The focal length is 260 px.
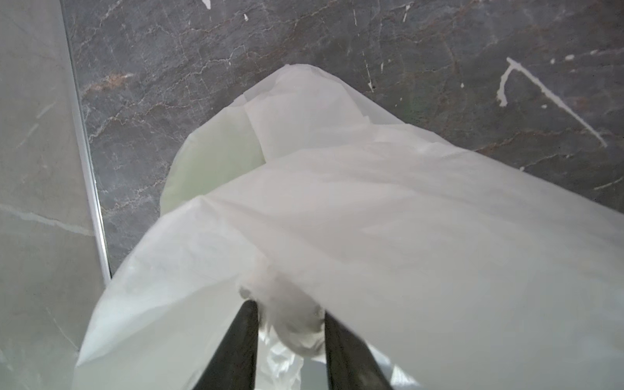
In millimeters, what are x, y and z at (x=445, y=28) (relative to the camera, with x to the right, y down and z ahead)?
(78, -93, 153)

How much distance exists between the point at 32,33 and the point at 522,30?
0.442 m

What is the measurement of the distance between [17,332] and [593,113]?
55.2cm

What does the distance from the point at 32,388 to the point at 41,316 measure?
0.084 metres

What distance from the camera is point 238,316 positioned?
80 mm

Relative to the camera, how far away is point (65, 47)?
0.714 ft

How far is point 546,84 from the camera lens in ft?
0.500

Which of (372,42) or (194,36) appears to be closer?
(372,42)

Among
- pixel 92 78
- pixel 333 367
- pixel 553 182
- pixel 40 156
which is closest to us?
pixel 333 367

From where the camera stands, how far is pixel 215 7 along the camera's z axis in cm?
17.7

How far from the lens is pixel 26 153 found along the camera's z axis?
0.864ft

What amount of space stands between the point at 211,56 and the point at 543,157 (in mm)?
230

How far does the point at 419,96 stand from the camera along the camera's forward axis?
16.7 centimetres

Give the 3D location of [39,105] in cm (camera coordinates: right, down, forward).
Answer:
(-31.3, -9.6, 26.5)

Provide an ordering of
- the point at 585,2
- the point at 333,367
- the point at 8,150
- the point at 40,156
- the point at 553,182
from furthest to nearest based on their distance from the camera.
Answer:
1. the point at 40,156
2. the point at 8,150
3. the point at 553,182
4. the point at 585,2
5. the point at 333,367

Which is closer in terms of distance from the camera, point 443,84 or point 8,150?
point 443,84

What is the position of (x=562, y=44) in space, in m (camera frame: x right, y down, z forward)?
(0.134, -0.076, 0.146)

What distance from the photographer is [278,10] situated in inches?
6.64

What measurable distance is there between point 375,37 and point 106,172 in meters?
0.275

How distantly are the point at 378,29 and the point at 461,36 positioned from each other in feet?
0.154

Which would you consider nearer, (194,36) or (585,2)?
(585,2)

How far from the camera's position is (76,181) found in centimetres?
31.7

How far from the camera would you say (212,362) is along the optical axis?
6.7cm
